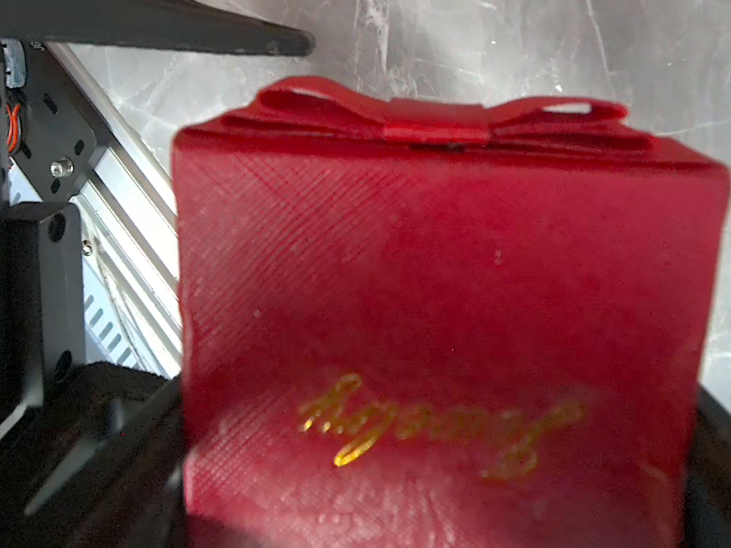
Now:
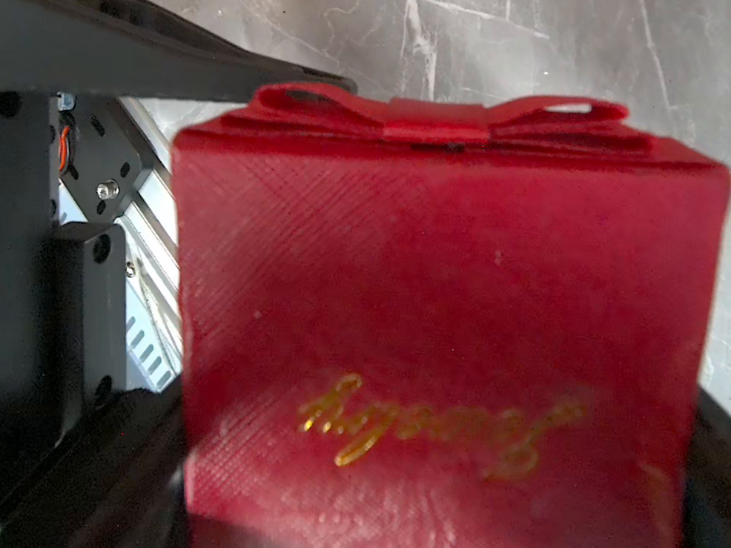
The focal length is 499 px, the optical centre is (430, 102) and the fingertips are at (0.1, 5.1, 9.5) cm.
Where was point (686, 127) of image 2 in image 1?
[624, 92]
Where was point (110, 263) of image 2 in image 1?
[65, 242]
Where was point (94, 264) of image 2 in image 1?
[50, 243]
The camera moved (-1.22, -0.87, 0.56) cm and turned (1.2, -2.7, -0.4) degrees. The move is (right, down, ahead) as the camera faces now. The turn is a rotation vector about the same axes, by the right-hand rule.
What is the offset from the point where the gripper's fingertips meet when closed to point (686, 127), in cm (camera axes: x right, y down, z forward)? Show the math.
Same point in image 1: (624, 92)
Lens distortion: small
Corrected for the turn = (624, 92) rotated by (-1.2, 2.7, 0.4) degrees = (652, 104)
Shift in x = 652 - 686 = -34 px
Pixels from centre = 652 - 430 = 222 px
Depth = (focal length · move right - pixels from centre · move ahead) / shift = (499 · (-1.22) - 222 · 0.56) / (-34) = (-608.78 - 124.32) / (-34) = -733.1 / (-34) = 21.6 cm
Right of the camera = (x - centre x) · depth / focal length = (686 - 430) · 21.6 / 499 = 11.1 cm
Down from the camera = (y - centre y) · depth / focal length = (127 - 102) · 21.6 / 499 = 1.1 cm
From the fingertips = (right, down, depth) - fingertips = (11.1, 1.1, 21.6) - (0.1, 5.1, 9.5) = (11.0, -4.0, 12.1) cm
If I closed now, would that point be between the fingertips? no
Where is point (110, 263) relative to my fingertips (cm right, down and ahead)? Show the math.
Same point in image 1: (65, 242)
Lens distortion: small, but non-square pixels can throw off triangulation
Depth ≈ 14.3 cm
Right of the camera ≈ -9.2 cm
Down from the camera ≈ 4.3 cm
From the fingertips = (right, down, depth) - fingertips = (-9.2, 4.3, 14.3) - (0.1, 5.1, 9.5) = (-9.3, -0.8, 4.8) cm
If I closed now, would that point be between the fingertips? no
